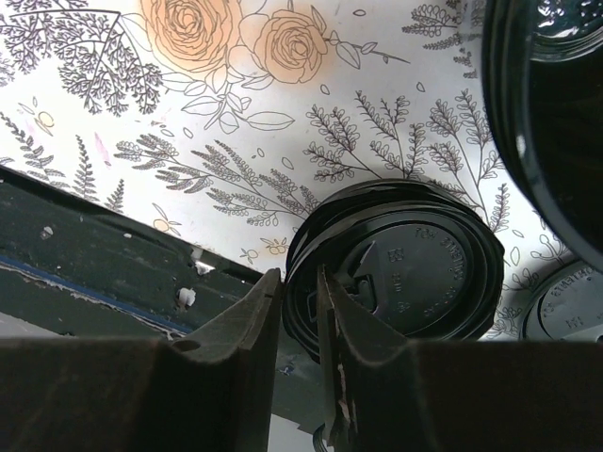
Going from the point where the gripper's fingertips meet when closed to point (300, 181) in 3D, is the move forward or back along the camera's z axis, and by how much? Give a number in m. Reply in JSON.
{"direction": "forward", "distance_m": 0.025}

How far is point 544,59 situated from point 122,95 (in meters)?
0.167

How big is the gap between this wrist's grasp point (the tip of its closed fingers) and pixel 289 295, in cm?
0.8

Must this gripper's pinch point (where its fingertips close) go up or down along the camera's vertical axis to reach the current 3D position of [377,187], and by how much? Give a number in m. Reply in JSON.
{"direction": "up", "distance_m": 0.036}

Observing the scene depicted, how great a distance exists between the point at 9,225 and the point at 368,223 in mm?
221

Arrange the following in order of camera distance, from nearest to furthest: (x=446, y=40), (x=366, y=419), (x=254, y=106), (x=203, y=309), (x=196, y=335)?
1. (x=366, y=419)
2. (x=196, y=335)
3. (x=446, y=40)
4. (x=254, y=106)
5. (x=203, y=309)

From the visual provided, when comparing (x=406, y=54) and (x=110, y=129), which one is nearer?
(x=406, y=54)

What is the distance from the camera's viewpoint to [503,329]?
0.203 meters

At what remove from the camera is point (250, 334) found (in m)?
0.083

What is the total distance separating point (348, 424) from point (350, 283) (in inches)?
3.40

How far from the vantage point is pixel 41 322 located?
0.876 feet

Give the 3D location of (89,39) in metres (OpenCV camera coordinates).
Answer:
(-0.089, -0.080, 0.153)

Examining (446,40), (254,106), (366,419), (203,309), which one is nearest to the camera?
(366,419)

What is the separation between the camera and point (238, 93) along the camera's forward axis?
156mm

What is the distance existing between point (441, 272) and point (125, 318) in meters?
0.204

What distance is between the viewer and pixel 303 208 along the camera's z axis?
0.182 m

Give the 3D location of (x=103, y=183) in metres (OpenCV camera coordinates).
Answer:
(-0.104, -0.025, 0.192)

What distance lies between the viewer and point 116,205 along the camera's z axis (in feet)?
0.652

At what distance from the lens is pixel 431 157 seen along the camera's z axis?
0.158m

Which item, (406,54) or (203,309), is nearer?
(406,54)

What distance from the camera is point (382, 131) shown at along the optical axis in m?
0.156

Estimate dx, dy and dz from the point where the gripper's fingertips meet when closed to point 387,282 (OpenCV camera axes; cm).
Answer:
(3.7, 0.3, 0.5)

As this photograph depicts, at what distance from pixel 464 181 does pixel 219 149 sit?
0.111 meters

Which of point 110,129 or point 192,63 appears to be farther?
point 110,129

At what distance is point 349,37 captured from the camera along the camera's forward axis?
0.138 meters

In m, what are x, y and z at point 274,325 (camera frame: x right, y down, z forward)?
(-0.010, 0.034, 0.130)

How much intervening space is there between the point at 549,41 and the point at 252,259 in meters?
0.158
